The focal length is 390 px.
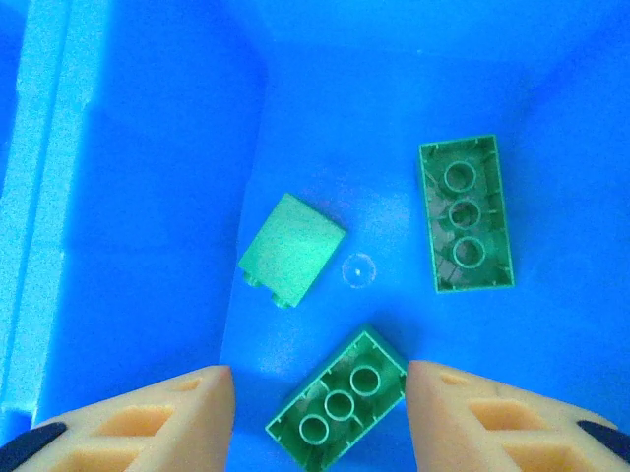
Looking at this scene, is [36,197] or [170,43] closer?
[36,197]

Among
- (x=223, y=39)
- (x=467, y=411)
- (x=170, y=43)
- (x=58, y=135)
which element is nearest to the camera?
(x=467, y=411)

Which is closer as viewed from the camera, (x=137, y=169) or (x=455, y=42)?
(x=137, y=169)

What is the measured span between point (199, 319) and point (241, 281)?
0.04m

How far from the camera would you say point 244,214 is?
197 millimetres

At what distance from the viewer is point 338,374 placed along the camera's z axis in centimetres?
17.4

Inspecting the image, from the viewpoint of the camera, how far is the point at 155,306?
133 mm

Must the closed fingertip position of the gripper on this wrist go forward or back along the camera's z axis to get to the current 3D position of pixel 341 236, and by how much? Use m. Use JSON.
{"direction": "forward", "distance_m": 0.066}

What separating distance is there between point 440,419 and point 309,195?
0.451 ft

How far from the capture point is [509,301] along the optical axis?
0.556 feet

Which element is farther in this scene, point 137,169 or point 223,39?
point 223,39

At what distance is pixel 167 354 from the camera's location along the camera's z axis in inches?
5.78

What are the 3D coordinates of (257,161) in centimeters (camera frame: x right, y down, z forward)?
(-3.0, -3.9, 19.8)

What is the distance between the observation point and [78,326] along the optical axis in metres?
0.10

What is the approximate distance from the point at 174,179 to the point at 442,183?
109mm

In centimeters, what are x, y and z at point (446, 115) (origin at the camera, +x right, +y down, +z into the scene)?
(6.2, -5.8, 18.3)

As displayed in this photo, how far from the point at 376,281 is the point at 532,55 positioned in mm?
124

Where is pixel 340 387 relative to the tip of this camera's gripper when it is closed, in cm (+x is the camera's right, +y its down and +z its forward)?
(0.9, 3.0, 7.3)

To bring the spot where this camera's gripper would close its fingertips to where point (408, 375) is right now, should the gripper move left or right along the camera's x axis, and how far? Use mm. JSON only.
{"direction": "right", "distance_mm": 21}

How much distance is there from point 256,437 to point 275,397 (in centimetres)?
2.3

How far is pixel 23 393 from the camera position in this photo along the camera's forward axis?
93 mm

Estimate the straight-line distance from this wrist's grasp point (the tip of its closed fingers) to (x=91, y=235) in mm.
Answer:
70

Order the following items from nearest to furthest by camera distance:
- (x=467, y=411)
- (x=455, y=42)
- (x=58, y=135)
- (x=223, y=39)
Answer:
1. (x=467, y=411)
2. (x=58, y=135)
3. (x=223, y=39)
4. (x=455, y=42)

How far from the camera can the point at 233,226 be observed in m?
0.19

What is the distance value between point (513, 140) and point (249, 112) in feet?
0.41

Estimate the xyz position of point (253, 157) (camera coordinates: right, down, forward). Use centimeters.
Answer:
(-3.2, -4.0, 19.8)

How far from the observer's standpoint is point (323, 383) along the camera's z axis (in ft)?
0.55
